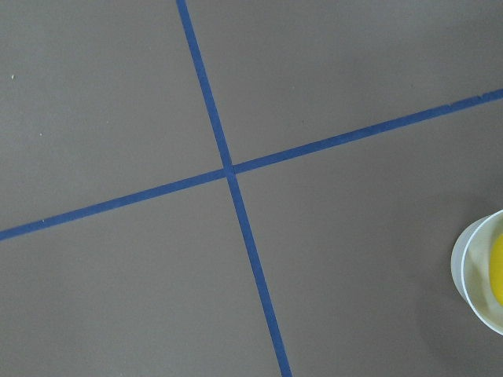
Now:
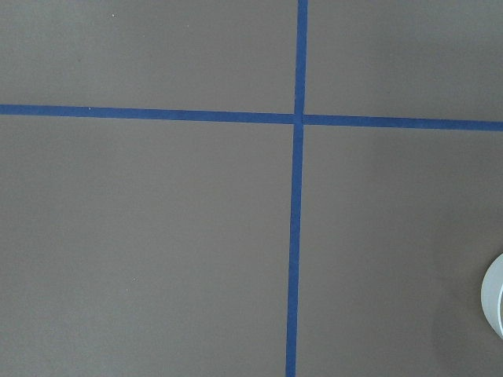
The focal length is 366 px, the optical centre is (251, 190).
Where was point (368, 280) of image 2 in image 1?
[341, 300]
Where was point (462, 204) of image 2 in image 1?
[406, 200]
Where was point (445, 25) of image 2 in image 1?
[334, 45]
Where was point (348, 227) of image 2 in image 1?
[306, 255]
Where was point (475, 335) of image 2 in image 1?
[462, 322]
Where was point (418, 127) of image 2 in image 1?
[340, 143]
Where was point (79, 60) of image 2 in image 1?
[24, 182]
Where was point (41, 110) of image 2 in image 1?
[3, 236]
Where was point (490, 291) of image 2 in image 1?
[456, 277]
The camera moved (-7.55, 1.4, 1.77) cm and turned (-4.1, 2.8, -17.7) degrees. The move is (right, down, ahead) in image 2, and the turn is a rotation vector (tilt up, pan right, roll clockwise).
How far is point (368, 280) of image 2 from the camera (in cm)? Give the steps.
In image 1: (341, 300)
Lens distortion: small
Without the rotation = (341, 300) rotated by (4.1, -2.8, 17.7) degrees = (288, 290)
Shift in x = 288 - 368 = -80 px
Pixels from centre = 288 - 251 = 37 px
Depth = (focal length * move right - pixels from centre * move ahead) / shift = (366 * (-7.55) - 37 * 1.77) / (-80) = (-2763.3 - 65.49) / (-80) = -2828.79 / (-80) = 35.4 cm
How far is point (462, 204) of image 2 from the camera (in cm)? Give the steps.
In image 1: (406, 200)
Lens distortion: small
Without the rotation = (406, 200) rotated by (4.1, -2.8, 17.7) degrees = (379, 217)
Shift in x = 379 - 462 = -83 px
Pixels from centre = 379 - 251 = 128 px
Depth = (focal length * move right - pixels from centre * move ahead) / shift = (366 * (-7.55) - 128 * 1.77) / (-83) = (-2763.3 - 226.56) / (-83) = -2989.86 / (-83) = 36.0 cm
